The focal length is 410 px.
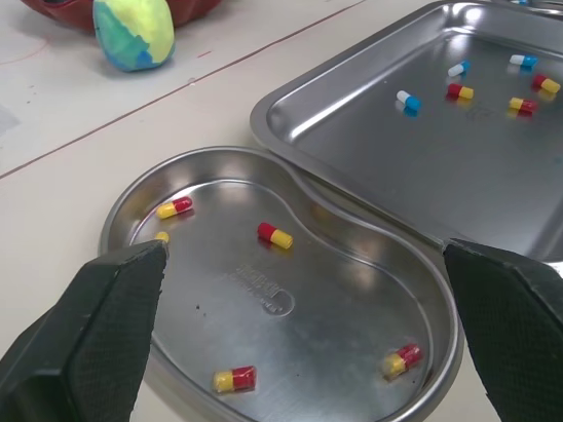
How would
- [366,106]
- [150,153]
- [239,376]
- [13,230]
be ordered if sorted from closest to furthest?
1. [239,376]
2. [13,230]
3. [150,153]
4. [366,106]

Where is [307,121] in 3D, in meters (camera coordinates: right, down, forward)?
(0.019, -0.063, 0.289)

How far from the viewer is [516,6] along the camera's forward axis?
1.245ft

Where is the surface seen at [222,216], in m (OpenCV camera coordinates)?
(-0.033, 0.003, 0.228)

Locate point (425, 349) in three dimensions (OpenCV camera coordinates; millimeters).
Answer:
(59, 57, 166)

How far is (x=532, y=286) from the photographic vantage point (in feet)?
0.227

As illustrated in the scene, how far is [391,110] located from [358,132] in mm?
40

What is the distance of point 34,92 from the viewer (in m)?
0.331

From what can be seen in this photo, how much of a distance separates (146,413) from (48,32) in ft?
1.405

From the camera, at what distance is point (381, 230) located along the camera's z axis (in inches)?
7.48

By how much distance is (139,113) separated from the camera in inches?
11.96

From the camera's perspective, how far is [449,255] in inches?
3.79

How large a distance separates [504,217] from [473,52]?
0.211m

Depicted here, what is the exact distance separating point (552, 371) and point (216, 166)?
203 mm

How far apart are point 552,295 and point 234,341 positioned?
0.436 feet

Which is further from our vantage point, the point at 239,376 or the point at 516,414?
the point at 239,376

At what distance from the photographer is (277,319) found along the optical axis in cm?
18.2

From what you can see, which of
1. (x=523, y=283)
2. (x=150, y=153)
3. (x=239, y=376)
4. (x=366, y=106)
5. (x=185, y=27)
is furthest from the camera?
(x=185, y=27)

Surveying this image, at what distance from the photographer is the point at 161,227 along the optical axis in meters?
0.219

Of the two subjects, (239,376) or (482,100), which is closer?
(239,376)

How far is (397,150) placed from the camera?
26.8 centimetres

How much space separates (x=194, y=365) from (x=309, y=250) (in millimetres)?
79

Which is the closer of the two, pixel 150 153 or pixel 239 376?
pixel 239 376
